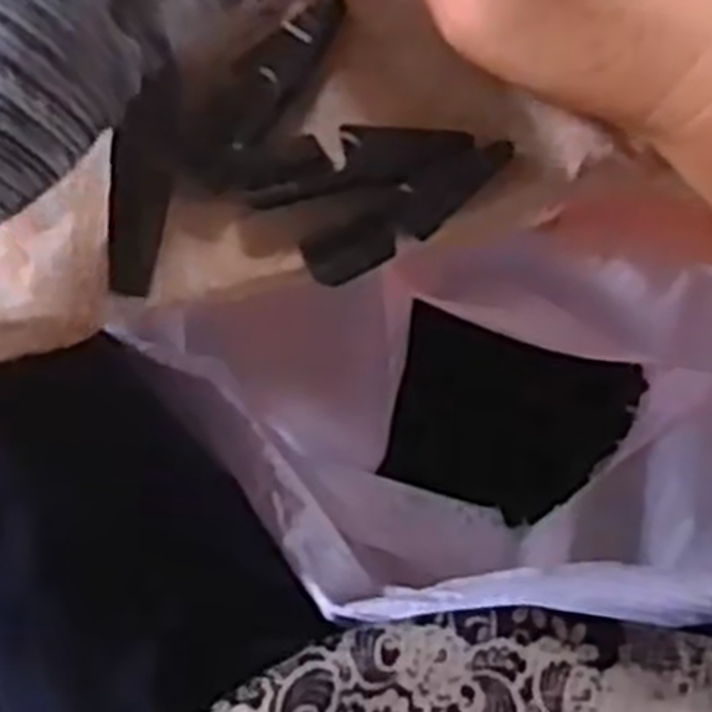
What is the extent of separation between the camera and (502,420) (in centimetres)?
95.5

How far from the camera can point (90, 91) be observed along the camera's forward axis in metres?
0.289

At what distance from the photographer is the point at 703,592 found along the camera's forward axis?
0.481m

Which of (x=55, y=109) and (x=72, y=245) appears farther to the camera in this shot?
(x=72, y=245)

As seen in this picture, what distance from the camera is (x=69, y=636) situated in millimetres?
471

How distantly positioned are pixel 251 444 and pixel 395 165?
25.0 centimetres

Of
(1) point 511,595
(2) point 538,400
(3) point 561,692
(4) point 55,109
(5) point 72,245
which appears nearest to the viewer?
(4) point 55,109

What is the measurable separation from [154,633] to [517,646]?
0.167 m

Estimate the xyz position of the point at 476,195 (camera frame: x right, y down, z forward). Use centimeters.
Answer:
(3.6, -4.6, 33.8)

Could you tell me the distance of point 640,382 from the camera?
94.9cm

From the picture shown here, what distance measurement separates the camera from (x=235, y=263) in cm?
34.5

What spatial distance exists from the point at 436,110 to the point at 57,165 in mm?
112

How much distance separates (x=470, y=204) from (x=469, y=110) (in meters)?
0.027

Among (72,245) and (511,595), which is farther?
(511,595)

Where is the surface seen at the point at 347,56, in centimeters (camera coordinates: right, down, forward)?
(-0.2, -8.8, 34.6)

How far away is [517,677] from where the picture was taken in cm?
40.5

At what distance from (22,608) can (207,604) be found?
0.080m

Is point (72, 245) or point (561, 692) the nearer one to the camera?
point (72, 245)

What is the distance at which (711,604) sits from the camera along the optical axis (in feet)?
1.566

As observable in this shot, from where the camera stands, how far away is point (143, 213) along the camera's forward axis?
338 mm

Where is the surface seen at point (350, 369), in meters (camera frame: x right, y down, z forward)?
(-0.003, 0.009, 0.678)

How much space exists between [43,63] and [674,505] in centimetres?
41.8

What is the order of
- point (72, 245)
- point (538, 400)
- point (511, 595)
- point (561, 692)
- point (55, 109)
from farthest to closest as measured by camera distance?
point (538, 400), point (511, 595), point (561, 692), point (72, 245), point (55, 109)
